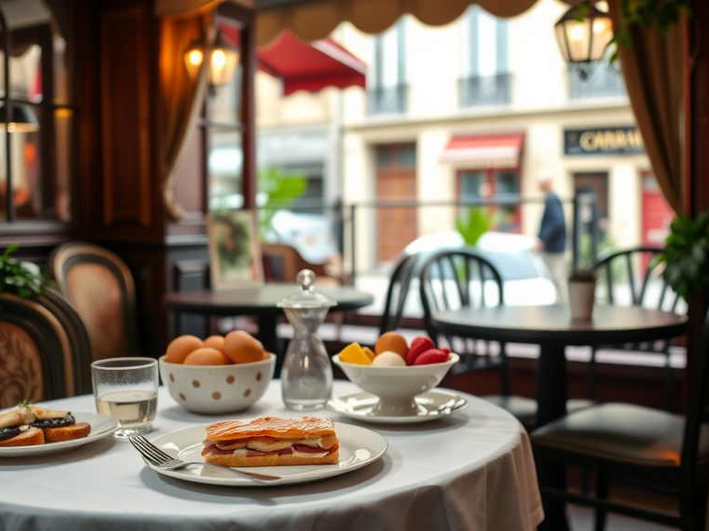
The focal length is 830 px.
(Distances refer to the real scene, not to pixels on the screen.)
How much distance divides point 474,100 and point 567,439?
16.1 meters

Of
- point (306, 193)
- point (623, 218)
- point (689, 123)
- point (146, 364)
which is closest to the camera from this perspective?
point (146, 364)

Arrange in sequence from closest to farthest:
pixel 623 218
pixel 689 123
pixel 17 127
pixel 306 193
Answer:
pixel 689 123 → pixel 17 127 → pixel 623 218 → pixel 306 193

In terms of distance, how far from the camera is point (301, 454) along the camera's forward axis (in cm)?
107

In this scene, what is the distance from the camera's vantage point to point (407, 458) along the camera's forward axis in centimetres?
113

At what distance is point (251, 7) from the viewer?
499 centimetres

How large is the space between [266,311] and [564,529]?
1342 mm

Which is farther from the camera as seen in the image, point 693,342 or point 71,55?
point 71,55

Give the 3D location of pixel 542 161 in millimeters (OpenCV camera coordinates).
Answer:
(3786, -2093, 16612)

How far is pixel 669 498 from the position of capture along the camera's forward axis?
3.30 metres

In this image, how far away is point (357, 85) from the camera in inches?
243

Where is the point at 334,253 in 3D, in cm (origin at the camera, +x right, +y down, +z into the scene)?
(-22, -14, 924)

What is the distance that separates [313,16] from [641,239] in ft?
40.9

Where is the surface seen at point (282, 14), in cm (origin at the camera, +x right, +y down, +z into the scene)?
(-46, -160, 525)

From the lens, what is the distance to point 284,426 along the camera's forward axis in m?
1.08

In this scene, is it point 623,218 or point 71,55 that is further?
point 623,218

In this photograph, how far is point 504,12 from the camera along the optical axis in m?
4.17

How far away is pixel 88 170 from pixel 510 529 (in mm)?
3834

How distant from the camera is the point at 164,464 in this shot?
1.05 meters

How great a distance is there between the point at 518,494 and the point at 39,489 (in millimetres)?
646

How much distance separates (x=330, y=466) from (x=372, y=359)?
37 centimetres

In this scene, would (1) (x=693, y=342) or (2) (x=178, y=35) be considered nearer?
(1) (x=693, y=342)

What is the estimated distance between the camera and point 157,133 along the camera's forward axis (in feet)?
14.3
